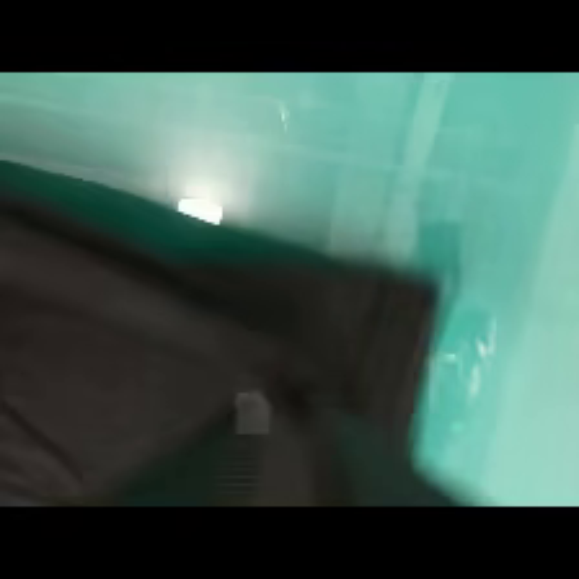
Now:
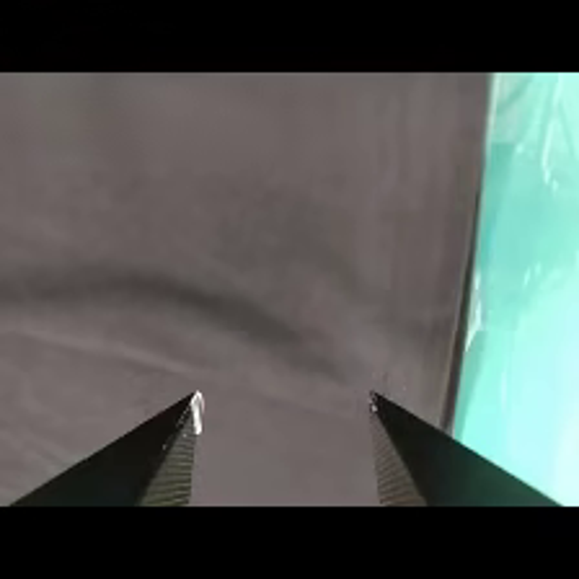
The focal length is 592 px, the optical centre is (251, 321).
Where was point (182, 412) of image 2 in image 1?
on the gripper
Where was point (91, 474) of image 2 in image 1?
on the gripper
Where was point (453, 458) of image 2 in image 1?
on the gripper
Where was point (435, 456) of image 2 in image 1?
on the gripper
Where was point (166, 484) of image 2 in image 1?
on the gripper
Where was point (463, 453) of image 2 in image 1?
on the gripper
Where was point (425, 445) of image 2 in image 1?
on the gripper
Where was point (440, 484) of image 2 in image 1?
on the gripper
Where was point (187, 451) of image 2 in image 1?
on the gripper
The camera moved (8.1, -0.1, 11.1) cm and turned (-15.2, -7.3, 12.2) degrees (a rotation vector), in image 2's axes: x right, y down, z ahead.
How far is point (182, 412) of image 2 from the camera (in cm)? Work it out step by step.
Match in image 1: it moves with the camera, so can't triangulate
Depth by eye ~ 14.9 cm
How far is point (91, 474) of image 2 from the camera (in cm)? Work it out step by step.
Match in image 1: it moves with the camera, so can't triangulate
Depth by eye ~ 11.5 cm
